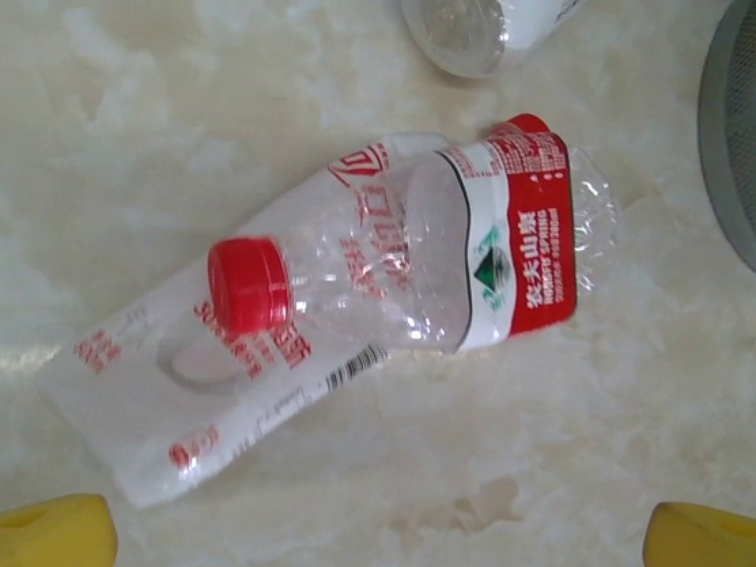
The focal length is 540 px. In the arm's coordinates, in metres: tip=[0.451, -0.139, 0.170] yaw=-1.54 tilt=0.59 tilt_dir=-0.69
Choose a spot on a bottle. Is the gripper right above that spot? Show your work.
Bottle: at (449, 254)
Spot straight below the gripper: (259, 418)
Error right in the picture ≈ 0.067 m
Error up in the picture ≈ 0.060 m
Picture right, in the arm's axes = (cos(yaw), sin(yaw)) = (cos(-1.54), sin(-1.54)) = (0.031, -1.000)
Picture up, in the arm's axes = (-sin(yaw), cos(yaw)) = (1.000, 0.031)
Move = error right × picture right + error up × picture up = 0.067 × (0.031, -1.000) + 0.060 × (1.000, 0.031) = (0.062, -0.065) m
New position = tip + move = (0.451, -0.139) + (0.062, -0.065) = (0.513, -0.204) m
Length of the move = √(0.062² + (-0.065)²) = 0.090 m
Lined up (within 0.02 m)? 0.090 ≥ 0.02, so no
